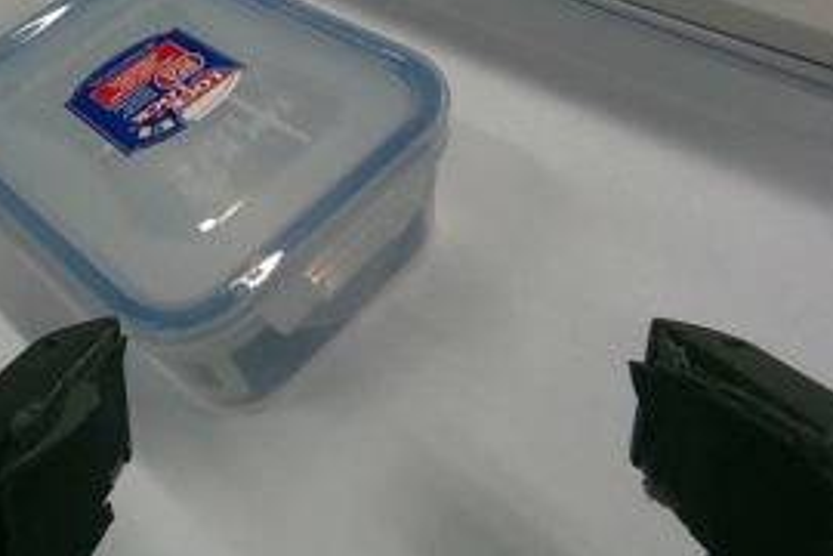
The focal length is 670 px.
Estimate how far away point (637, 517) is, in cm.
14.2
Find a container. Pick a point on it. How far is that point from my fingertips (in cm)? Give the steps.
Where the fingertips would meet: at (375, 356), depth ≈ 11.2 cm
Container: at (183, 165), depth ≈ 15.0 cm
Forward = object depth - fingertip depth = 15.0 - 11.2 = 3.8 cm
Right of the fingertips ≈ -4.0 cm
Down from the fingertips ≈ -4.1 cm
Straight-line distance = √(forward² + right² + down²) = √(3.8² + (-4.0)² + (-4.1)²) = 6.9 cm
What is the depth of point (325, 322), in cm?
17.7
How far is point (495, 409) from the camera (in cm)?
16.0
